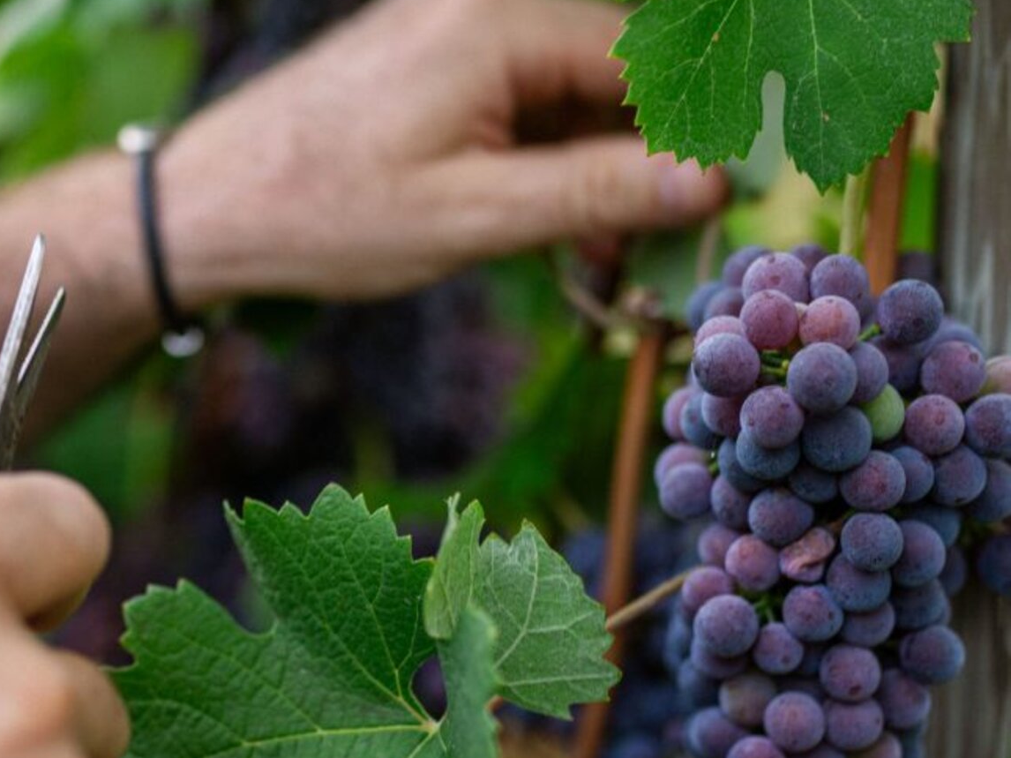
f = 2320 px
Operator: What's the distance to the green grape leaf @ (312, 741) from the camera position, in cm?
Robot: 46.0 centimeters
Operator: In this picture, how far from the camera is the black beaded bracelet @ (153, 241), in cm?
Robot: 68.8 centimeters
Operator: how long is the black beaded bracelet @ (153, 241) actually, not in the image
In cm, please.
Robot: 7.2 centimeters
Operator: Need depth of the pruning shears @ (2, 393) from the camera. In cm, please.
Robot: 41.7 centimeters
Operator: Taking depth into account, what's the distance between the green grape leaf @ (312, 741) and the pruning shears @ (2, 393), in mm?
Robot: 98 millimeters
